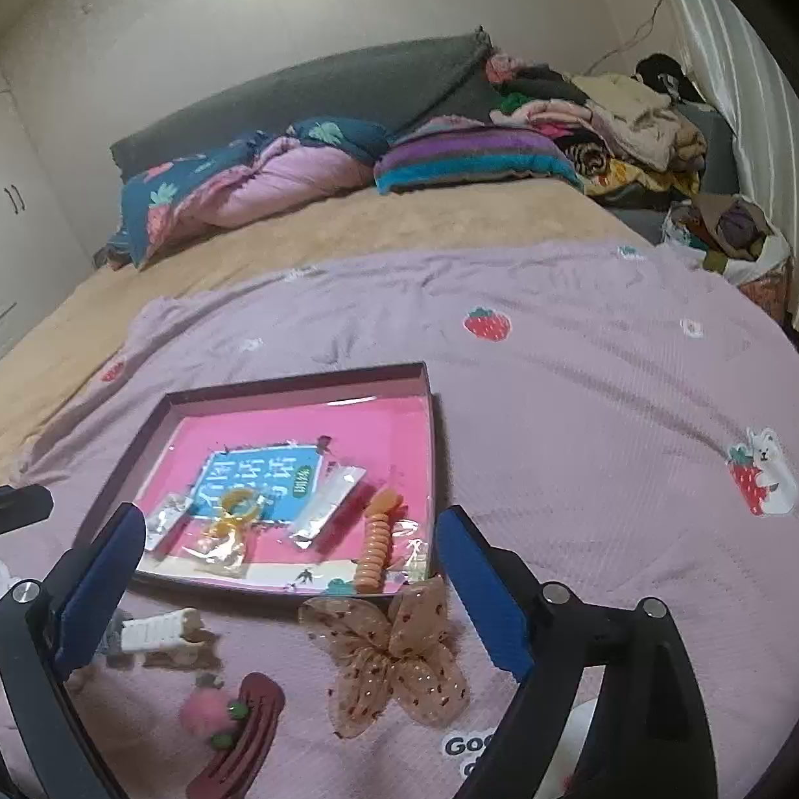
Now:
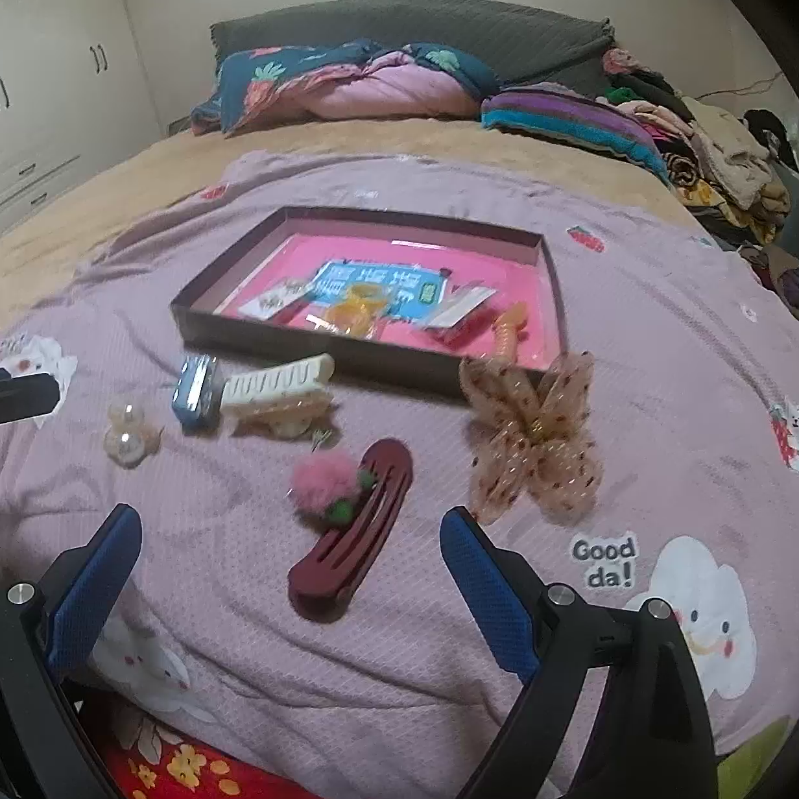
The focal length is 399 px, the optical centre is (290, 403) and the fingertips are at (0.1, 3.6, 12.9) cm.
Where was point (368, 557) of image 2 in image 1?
[252, 769]
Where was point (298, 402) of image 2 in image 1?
[176, 648]
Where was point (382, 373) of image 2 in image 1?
[251, 603]
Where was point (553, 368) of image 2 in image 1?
[402, 592]
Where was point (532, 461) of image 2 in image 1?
[392, 680]
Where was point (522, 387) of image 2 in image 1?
[367, 621]
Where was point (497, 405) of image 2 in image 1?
[346, 638]
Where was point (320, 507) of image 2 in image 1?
[206, 736]
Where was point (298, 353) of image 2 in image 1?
[178, 589]
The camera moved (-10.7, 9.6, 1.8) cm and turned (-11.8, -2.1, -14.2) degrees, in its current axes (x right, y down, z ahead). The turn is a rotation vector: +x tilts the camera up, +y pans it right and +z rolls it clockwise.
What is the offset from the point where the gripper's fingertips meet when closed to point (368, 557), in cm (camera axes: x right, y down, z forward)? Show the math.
Match in image 1: (252, 769)
Lens distortion: too large to triangulate
Depth by eye: about 19.3 cm
Right of the camera: about 4.1 cm
Down from the camera: about 8.0 cm
From the fingertips = (right, down, depth) - fingertips = (4.1, 8.0, 19.3) - (0.1, 3.6, 12.9) = (4.0, 4.4, 6.4) cm
Between the fingers? no
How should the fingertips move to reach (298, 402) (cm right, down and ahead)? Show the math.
Match in image 1: (176, 648)
Lens distortion: too large to triangulate
Depth by eye: about 24.2 cm
Right of the camera = (x - centre x) * depth / focal length = (298 - 290) * 24.2 / 399 = 0.5 cm
Down from the camera = (y - centre y) * depth / focal length = (402 - 403) * 24.2 / 399 = -0.1 cm
From the fingertips = (right, down, depth) - fingertips = (0.5, -0.1, 24.2) - (0.1, 3.6, 12.9) = (0.4, -3.7, 11.3) cm
Between the fingers? no
